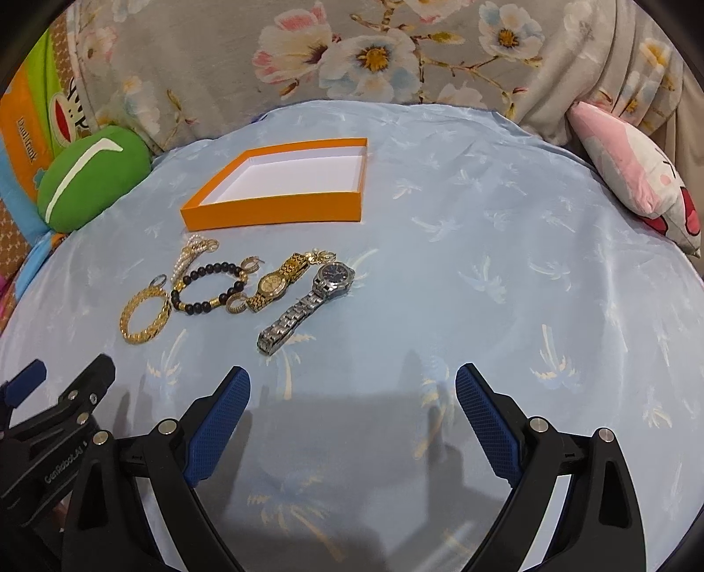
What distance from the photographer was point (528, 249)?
223 millimetres

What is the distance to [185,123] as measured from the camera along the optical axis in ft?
1.59

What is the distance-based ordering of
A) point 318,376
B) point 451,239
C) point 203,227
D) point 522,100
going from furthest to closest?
point 522,100, point 203,227, point 451,239, point 318,376

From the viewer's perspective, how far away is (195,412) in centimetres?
7.5

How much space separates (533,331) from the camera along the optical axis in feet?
0.53

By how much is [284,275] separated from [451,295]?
0.409 feet

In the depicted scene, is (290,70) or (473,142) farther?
(290,70)

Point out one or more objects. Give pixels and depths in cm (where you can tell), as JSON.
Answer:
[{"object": "green cushion", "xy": [89, 176]}, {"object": "gold watch", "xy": [274, 284], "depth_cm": 19.6}, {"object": "silver watch", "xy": [303, 306], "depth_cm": 18.1}, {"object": "pink plush pillow", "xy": [638, 181]}, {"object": "empty orange box", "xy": [272, 214], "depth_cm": 25.7}, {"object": "gold bangle", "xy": [144, 315]}]

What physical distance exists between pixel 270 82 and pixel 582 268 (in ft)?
2.16

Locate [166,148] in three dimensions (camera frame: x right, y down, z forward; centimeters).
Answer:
(-50.3, -39.5, 52.3)

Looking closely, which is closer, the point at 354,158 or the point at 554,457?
the point at 554,457

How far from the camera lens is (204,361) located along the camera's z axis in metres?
0.16

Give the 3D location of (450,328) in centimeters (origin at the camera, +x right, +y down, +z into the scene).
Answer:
(6.3, 2.1, 16.9)

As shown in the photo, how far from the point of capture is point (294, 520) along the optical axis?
0.10m

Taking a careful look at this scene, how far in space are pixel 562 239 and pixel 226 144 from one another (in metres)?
0.62

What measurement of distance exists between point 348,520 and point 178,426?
88 millimetres

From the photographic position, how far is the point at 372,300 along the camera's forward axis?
0.623ft

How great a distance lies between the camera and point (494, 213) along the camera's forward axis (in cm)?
26.9
